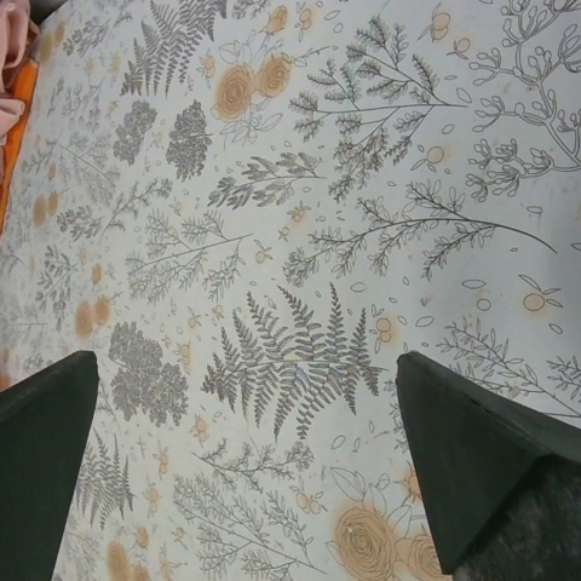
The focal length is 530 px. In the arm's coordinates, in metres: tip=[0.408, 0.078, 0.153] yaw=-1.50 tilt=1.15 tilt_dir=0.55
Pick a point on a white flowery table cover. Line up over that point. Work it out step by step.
White flowery table cover: pixel (335, 182)
Spot straight below the gripper: (473, 345)
Error right in the image ≈ -0.080 m
Error up in the image ≈ 0.097 m
Image right, in the arm's axes = (cos(yaw), sin(yaw)) = (cos(-1.50), sin(-1.50)) = (0.071, -0.997)
Image up, in the arm's axes = (-sin(yaw), cos(yaw)) = (0.997, 0.071)
Move = error right × image right + error up × image up = -0.080 × (0.071, -0.997) + 0.097 × (0.997, 0.071) = (0.091, 0.087) m
Target = tip + move = (0.408, 0.078) + (0.091, 0.087) = (0.499, 0.165) m
Length of the move = √(0.091² + 0.087²) = 0.126 m
Lined up already (within 0.02 m)? 0.126 ≥ 0.02, so no
